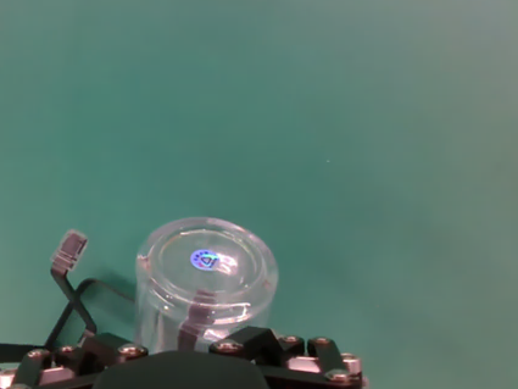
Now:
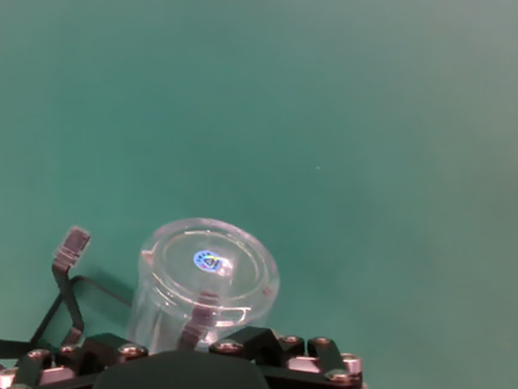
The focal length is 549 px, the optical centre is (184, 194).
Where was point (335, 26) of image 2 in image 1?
[340, 17]
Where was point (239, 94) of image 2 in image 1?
[244, 91]
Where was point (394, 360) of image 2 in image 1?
[409, 354]
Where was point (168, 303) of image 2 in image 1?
[166, 304]
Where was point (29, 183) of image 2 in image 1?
[40, 189]
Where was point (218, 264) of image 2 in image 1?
[215, 262]
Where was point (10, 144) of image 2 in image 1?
[20, 152]
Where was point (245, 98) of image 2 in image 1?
[250, 94]
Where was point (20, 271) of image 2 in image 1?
[33, 275]
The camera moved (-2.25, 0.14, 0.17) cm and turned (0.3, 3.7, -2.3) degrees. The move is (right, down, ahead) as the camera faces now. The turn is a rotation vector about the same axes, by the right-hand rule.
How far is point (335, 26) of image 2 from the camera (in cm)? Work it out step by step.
Match in image 1: (340, 17)
Lens distortion: small
Corrected for the turn = (340, 17) rotated by (-0.3, -3.7, 2.3) degrees = (309, 29)
Shift in x = 309 - 335 = -26 px
Pixels from centre = 309 - 184 = 125 px
Depth = (focal length · move right - pixels from centre · move ahead) / shift = (549 · (-2.25) - 125 · 0.17) / (-26) = (-1235.25 - 21.25) / (-26) = -1256.5 / (-26) = 48.3 cm
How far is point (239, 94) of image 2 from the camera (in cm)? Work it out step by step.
Match in image 1: (244, 91)
Lens distortion: small
Corrected for the turn = (244, 91) rotated by (-0.3, -3.7, 2.3) degrees = (212, 96)
Shift in x = 212 - 239 = -27 px
Pixels from centre = 212 - 184 = 28 px
Depth = (focal length · move right - pixels from centre · move ahead) / shift = (549 · (-2.25) - 28 · 0.17) / (-27) = (-1235.25 - 4.76) / (-27) = -1240.01 / (-27) = 45.9 cm
